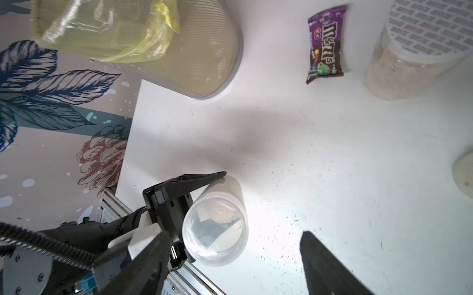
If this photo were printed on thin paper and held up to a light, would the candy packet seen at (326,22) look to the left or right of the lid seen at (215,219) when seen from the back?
Left.
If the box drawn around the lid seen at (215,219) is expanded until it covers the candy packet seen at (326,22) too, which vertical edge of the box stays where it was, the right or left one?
Left.
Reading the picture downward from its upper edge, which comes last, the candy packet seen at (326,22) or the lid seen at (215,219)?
The lid.
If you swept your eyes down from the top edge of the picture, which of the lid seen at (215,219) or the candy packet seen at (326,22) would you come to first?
The candy packet.
